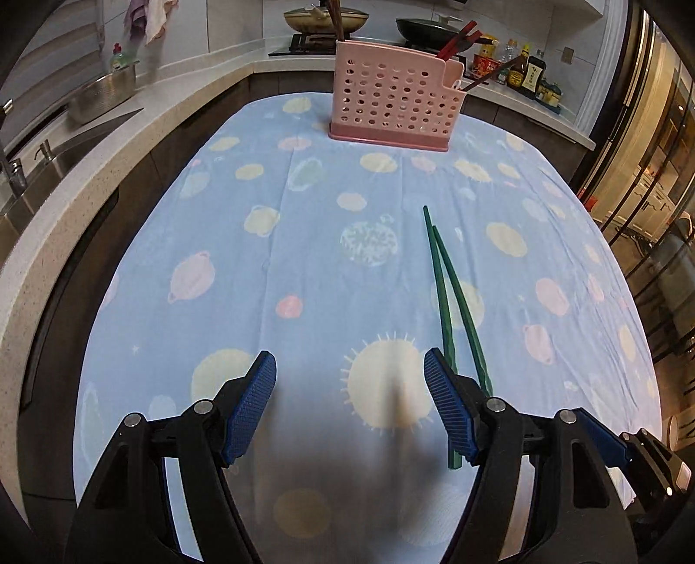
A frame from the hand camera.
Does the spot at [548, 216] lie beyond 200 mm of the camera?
yes
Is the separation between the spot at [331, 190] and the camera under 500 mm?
yes
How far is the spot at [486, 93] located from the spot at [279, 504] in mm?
about 997 mm
